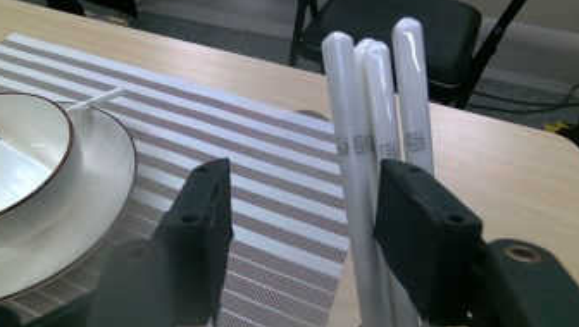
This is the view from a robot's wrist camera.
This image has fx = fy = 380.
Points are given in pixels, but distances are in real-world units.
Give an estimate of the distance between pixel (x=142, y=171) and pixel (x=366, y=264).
26.6cm
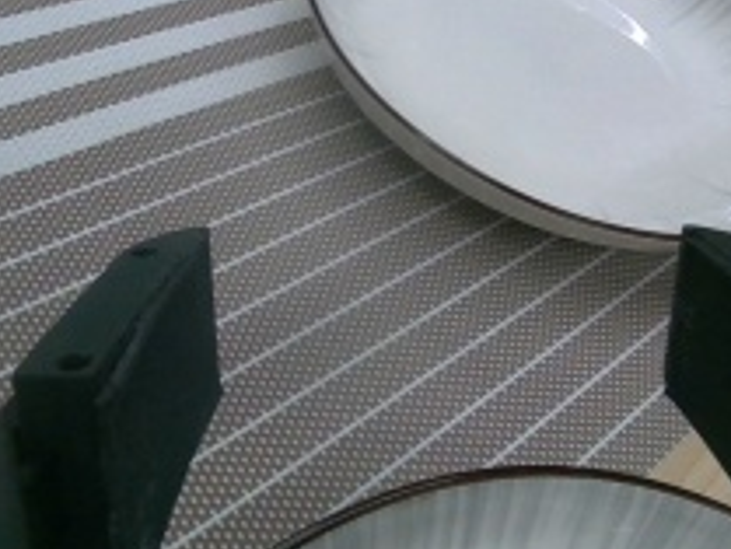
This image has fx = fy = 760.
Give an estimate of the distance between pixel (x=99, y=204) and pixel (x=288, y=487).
8.6cm
